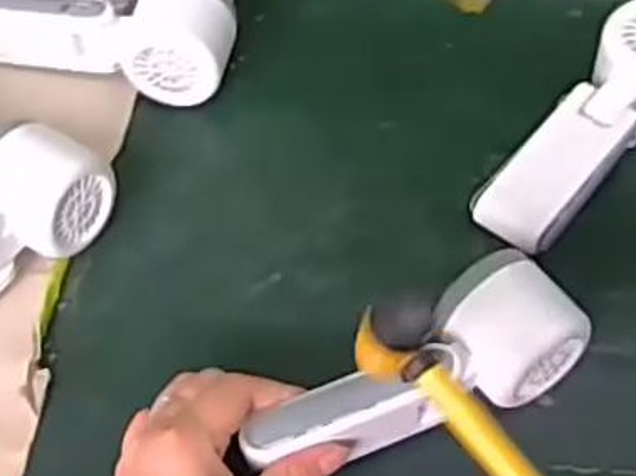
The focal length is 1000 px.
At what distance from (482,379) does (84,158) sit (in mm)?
228

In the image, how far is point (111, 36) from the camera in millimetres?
594

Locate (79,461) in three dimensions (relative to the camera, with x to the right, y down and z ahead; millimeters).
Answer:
(-113, 106, 469)

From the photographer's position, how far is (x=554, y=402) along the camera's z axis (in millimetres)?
479

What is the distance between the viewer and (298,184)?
22.39 inches

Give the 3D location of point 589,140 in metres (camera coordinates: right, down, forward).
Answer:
(0.146, -0.052, 0.544)

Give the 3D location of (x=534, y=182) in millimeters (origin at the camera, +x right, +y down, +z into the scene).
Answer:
(115, -29, 538)

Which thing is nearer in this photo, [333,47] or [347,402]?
[347,402]

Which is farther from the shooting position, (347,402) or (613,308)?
(613,308)

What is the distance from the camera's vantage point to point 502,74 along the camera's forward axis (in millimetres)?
621

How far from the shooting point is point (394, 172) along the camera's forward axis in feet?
1.886

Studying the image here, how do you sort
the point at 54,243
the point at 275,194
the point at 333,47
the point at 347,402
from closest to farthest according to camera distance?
the point at 347,402, the point at 54,243, the point at 275,194, the point at 333,47

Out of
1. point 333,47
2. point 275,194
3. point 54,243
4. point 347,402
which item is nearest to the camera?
point 347,402

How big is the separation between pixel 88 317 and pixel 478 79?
0.902 ft

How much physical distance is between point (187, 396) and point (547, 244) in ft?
0.702

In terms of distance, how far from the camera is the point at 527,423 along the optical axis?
476 millimetres

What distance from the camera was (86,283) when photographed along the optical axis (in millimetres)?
528

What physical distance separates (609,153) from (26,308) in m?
0.317

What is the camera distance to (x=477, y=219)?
539mm

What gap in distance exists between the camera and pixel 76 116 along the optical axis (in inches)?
23.56

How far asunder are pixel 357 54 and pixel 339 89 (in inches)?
1.31

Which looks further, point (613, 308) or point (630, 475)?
point (613, 308)
